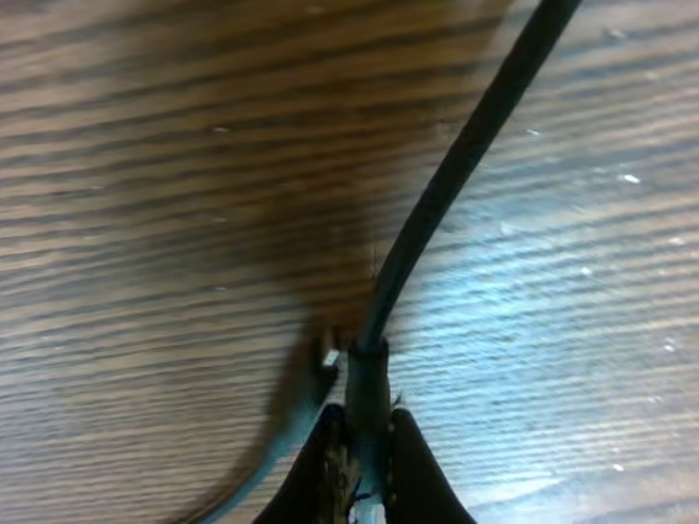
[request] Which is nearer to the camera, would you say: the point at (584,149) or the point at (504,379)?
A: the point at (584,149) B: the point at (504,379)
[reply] A
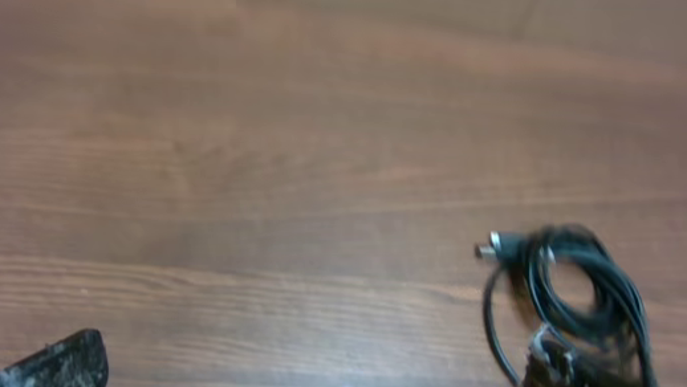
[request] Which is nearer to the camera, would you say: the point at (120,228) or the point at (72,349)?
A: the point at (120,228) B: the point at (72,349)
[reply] B
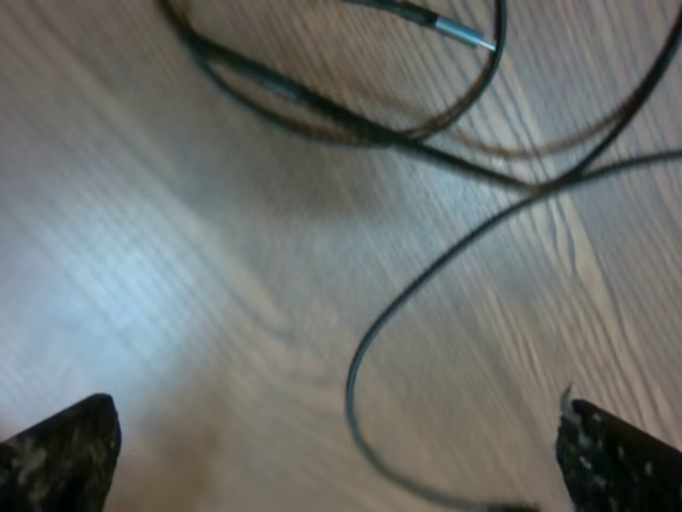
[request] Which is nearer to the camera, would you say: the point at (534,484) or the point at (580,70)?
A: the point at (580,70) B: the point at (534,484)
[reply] A
